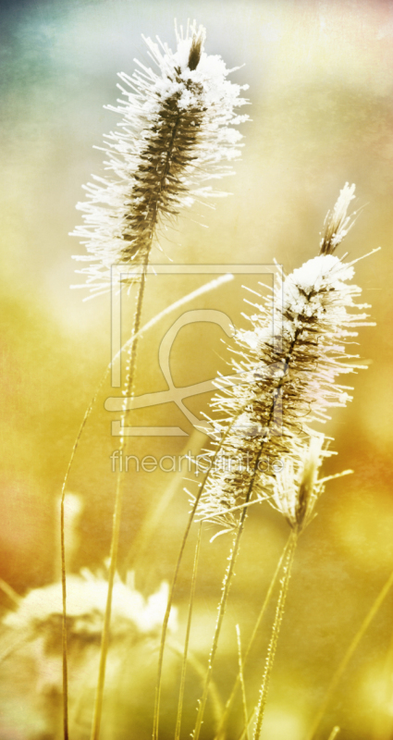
> What width must the gripper clear to close on the tall grass seed head seen at [160, 152]?
A) 2.8 centimetres
B) 5.3 centimetres
A) 2.8 centimetres
> Need the tall grass seed head seen at [160, 152]'s length.
A) 1.5 centimetres
B) 2.9 centimetres
C) 5.6 centimetres
C) 5.6 centimetres
> Give me the range from the camera to the tall grass seed head seen at [160, 152].
A) 2.1 centimetres
B) 9.1 centimetres
C) 4.3 centimetres
D) 1.0 centimetres
B) 9.1 centimetres
